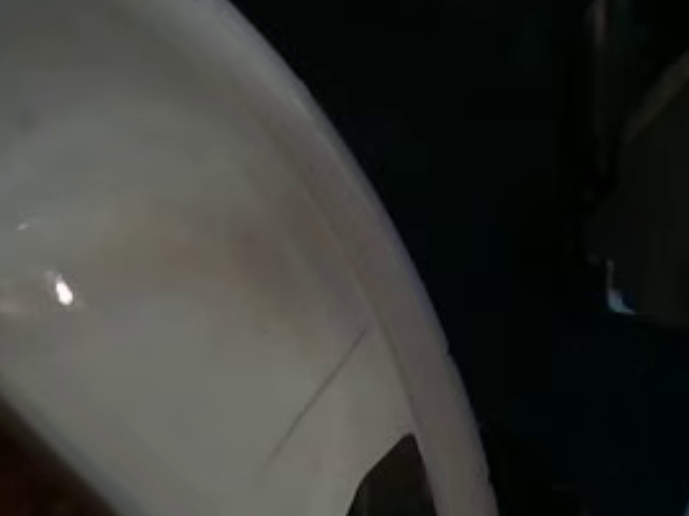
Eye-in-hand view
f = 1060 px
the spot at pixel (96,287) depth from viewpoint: 5 inches
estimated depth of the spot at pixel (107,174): 5 inches
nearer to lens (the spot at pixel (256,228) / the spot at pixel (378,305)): the spot at pixel (378,305)
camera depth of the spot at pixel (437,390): 3 inches
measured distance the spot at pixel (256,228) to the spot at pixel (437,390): 2 inches
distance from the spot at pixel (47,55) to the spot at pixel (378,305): 2 inches
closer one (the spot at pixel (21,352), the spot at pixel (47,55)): the spot at pixel (47,55)
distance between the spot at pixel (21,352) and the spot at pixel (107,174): 1 inch
